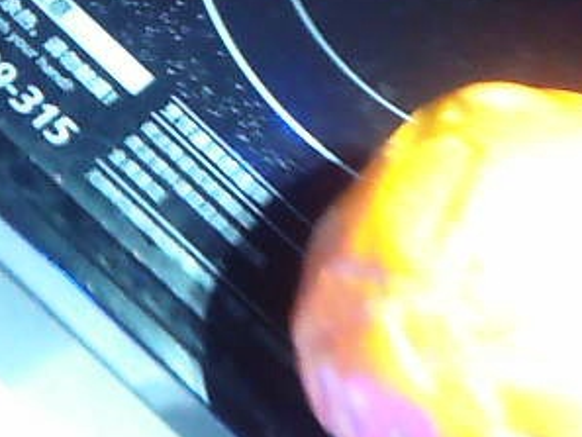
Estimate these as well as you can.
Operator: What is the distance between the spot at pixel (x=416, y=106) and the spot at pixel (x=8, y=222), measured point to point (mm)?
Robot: It's about 96 mm.
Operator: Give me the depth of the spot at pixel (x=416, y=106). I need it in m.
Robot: About 0.211 m from the camera.
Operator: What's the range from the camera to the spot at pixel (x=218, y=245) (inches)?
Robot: Approximately 7.2 in.
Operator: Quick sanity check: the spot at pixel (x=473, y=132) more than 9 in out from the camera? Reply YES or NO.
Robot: NO
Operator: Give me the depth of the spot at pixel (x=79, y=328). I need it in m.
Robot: I'd say 0.168 m.
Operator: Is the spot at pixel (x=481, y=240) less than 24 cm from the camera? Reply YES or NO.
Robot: YES
